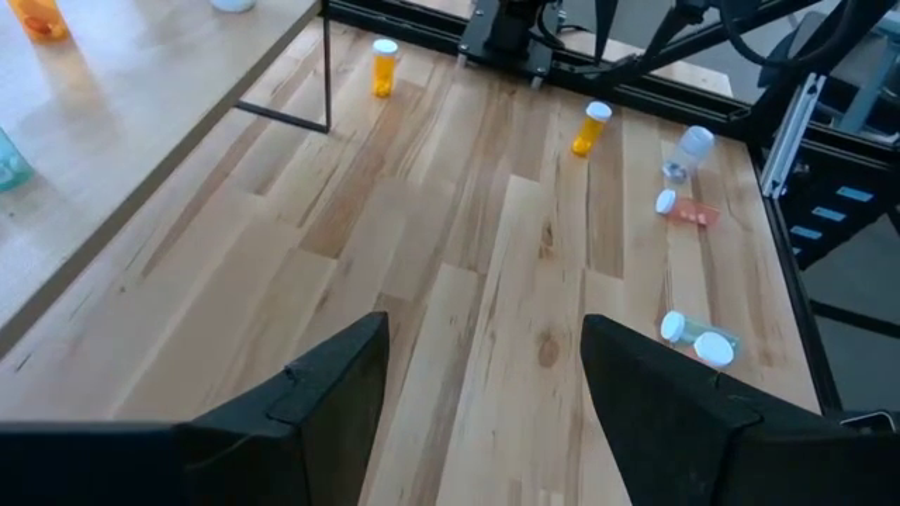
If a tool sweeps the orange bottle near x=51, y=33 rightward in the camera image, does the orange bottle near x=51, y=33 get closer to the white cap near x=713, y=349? Yes
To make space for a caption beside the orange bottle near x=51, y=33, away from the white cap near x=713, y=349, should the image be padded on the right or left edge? Left
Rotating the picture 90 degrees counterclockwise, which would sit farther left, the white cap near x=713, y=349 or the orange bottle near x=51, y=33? The orange bottle
